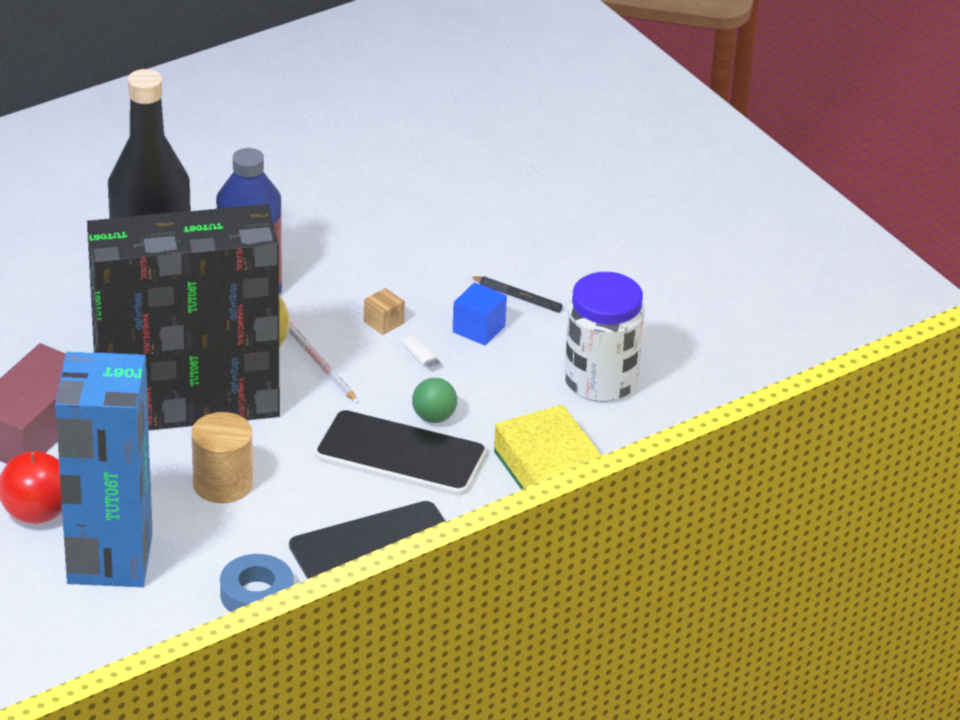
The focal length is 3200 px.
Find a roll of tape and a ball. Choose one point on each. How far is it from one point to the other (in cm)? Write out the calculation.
Roll of tape: pixel (251, 573), depth ≈ 280.7 cm
Ball: pixel (434, 400), depth ≈ 296.2 cm
Gap in the image plane ≈ 21.8 cm
Depth gap = 296.2 - 280.7 = 15.5 cm
Distance = √(gap in the image plane² + depth gap²) = √(21.8² + 15.5²) = 26.7 cm
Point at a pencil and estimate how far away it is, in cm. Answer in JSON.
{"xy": [518, 293], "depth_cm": 313.6}
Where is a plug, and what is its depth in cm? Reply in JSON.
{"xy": [421, 352], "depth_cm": 305.6}
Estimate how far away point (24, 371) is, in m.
2.95
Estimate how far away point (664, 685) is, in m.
2.52
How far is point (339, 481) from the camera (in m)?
2.92
